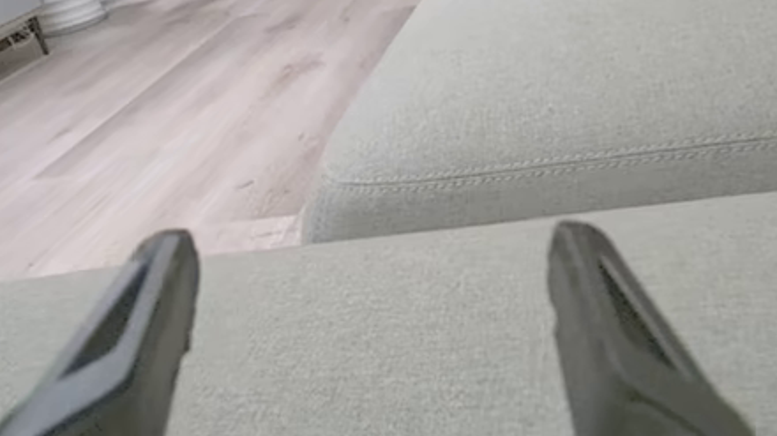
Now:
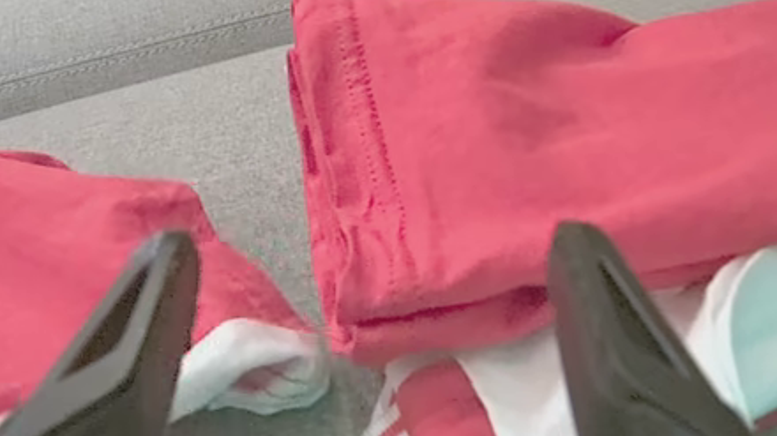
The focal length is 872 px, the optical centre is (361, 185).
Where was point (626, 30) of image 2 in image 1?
out of view
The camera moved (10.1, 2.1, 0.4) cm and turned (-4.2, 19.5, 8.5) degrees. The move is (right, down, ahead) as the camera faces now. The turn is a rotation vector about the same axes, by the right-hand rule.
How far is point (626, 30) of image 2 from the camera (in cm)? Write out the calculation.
Same point in image 1: out of view, so can't triangulate
Depth by eye: about 27.1 cm
